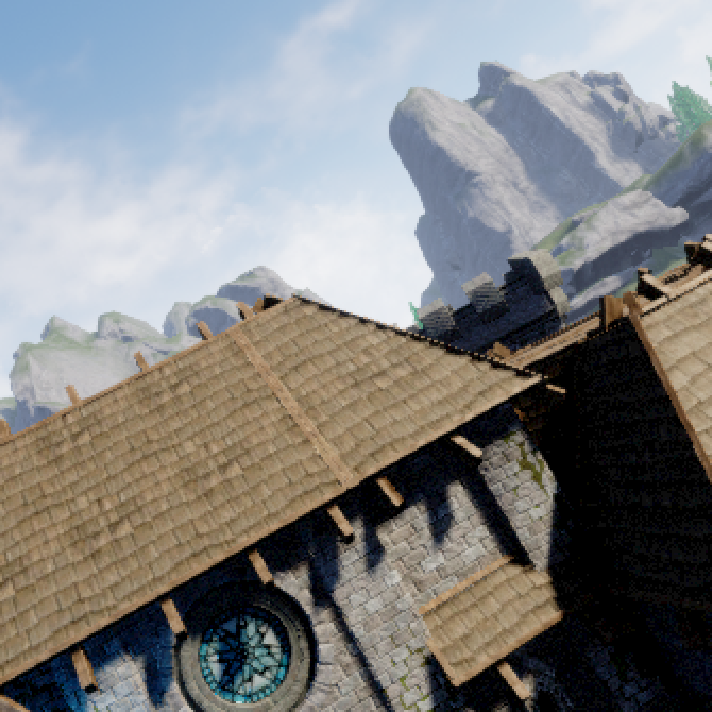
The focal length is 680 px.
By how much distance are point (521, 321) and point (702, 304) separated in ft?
79.5

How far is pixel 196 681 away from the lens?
924cm

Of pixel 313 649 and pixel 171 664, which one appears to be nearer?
pixel 171 664

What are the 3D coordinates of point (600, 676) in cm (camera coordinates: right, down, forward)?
(341, 467, 1066)

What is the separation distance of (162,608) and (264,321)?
5248 millimetres

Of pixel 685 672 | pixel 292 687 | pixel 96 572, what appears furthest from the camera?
pixel 685 672

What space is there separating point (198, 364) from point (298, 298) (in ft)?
7.33

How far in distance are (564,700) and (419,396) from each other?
4.77m

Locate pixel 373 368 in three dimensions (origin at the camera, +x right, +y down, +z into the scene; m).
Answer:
(0.19, 0.23, 11.27)

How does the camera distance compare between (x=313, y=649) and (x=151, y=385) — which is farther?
(x=151, y=385)

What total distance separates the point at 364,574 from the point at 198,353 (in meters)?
4.57

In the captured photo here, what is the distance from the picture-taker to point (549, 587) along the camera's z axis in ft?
34.8

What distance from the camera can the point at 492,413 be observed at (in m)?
11.1

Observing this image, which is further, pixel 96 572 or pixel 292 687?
pixel 292 687

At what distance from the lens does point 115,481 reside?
9959mm

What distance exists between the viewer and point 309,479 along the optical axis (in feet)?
32.7

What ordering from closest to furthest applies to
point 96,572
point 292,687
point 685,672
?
point 96,572 < point 292,687 < point 685,672

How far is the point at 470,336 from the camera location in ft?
116

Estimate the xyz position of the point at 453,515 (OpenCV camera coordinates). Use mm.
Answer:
(1386, 2444, 10776)

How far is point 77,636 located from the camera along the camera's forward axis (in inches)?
330

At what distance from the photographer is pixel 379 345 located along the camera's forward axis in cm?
1162

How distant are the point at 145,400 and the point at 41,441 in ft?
6.02

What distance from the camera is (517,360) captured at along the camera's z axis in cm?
1629
